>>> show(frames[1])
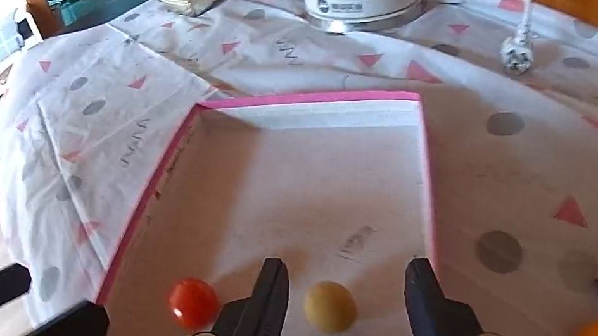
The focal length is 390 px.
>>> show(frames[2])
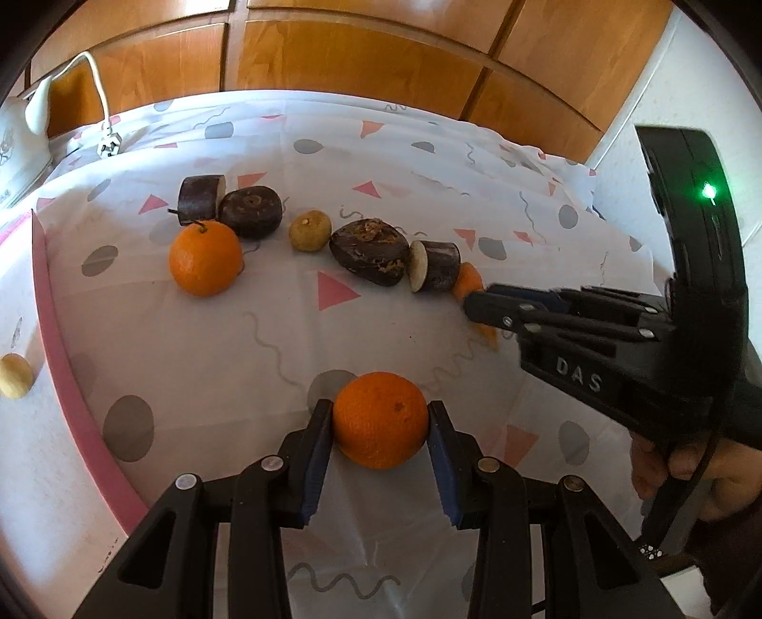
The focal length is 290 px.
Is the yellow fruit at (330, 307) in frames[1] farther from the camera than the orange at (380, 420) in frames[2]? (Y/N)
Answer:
Y.
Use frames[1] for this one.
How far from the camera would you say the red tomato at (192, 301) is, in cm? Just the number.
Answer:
18.5
